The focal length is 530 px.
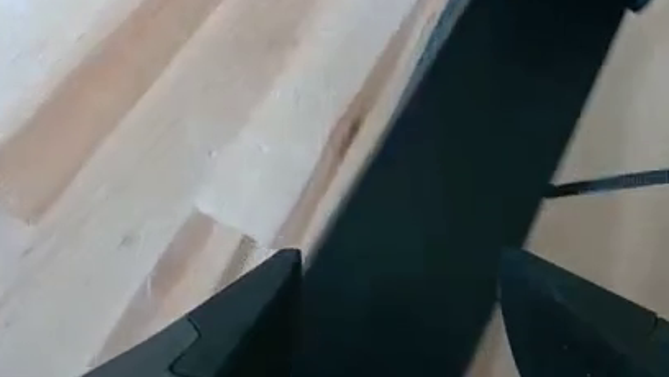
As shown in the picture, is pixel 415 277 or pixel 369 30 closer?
pixel 415 277

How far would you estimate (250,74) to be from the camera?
24.1 centimetres

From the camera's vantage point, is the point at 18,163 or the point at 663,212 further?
the point at 663,212

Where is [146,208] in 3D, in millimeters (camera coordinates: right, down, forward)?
(-72, 8, 205)

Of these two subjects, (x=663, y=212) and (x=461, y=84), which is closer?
(x=461, y=84)

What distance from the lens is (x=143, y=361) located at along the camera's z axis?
0.063 m

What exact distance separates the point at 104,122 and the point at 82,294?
0.230ft

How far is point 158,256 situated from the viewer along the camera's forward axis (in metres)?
0.198

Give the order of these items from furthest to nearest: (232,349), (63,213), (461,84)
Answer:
(63,213), (461,84), (232,349)

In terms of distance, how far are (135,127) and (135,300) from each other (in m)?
0.072

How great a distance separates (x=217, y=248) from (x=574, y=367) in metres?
0.150

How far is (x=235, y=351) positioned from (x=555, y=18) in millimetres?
148

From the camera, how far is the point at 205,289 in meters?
0.197

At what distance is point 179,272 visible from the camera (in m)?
0.197

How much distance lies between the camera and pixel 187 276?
19.7 cm

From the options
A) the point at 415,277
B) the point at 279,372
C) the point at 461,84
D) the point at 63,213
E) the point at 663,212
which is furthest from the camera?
the point at 663,212

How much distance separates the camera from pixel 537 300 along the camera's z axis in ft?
0.287

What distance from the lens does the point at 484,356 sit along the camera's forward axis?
208 mm

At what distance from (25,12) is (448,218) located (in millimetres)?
206

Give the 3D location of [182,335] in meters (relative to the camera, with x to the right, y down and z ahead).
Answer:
(-0.020, 0.019, 0.069)

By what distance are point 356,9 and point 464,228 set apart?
0.564 ft

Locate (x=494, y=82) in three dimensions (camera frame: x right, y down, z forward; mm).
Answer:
(46, -31, 152)

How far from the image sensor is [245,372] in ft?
0.236
